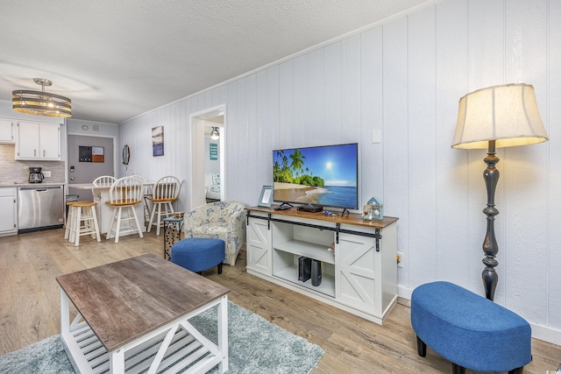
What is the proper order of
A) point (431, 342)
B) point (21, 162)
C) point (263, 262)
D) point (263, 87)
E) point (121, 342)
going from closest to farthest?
point (121, 342) → point (431, 342) → point (263, 262) → point (263, 87) → point (21, 162)

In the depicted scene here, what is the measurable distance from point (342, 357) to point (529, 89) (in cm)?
186

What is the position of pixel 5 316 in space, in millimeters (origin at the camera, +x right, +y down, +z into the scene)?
(-2137, 1009, 1919)

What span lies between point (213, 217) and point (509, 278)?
2.93 metres

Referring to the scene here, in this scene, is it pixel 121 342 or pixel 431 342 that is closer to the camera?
pixel 121 342

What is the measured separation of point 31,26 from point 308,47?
2583 mm

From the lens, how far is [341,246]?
6.62 ft

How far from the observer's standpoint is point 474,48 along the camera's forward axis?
1.79 m

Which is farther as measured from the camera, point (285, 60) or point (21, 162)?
point (21, 162)

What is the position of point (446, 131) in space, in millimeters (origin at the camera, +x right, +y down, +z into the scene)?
(1281, -426, 1903)

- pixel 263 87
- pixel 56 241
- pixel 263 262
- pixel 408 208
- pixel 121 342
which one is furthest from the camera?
pixel 56 241

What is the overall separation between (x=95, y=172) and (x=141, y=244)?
157 inches

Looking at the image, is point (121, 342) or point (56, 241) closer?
point (121, 342)

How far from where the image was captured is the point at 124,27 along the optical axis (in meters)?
2.25

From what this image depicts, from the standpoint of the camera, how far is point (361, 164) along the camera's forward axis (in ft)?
7.65

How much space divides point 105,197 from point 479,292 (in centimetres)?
501

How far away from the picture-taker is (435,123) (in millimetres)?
1951

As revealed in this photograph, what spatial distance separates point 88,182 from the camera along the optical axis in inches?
252

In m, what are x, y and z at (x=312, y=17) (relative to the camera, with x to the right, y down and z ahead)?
(0.28, -1.47, 2.13)

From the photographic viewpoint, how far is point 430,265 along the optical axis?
2008mm

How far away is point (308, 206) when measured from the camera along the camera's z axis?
8.16ft

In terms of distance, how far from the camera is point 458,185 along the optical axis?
1.87 metres

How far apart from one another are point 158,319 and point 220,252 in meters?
1.54
